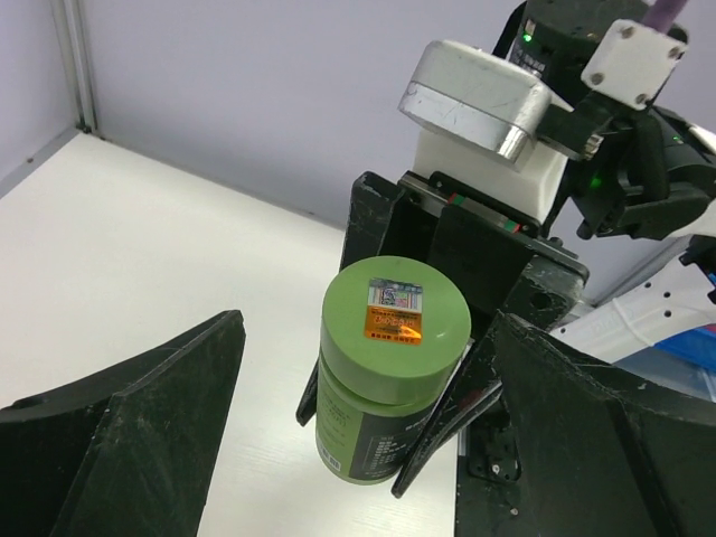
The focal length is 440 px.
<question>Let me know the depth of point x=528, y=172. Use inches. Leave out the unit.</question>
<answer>6.3</answer>
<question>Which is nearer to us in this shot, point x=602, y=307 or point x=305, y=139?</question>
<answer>point x=602, y=307</answer>
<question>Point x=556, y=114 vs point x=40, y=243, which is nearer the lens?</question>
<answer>point x=556, y=114</answer>
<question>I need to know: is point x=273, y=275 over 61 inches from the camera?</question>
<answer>No</answer>
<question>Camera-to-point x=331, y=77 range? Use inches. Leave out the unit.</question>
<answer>26.0</answer>
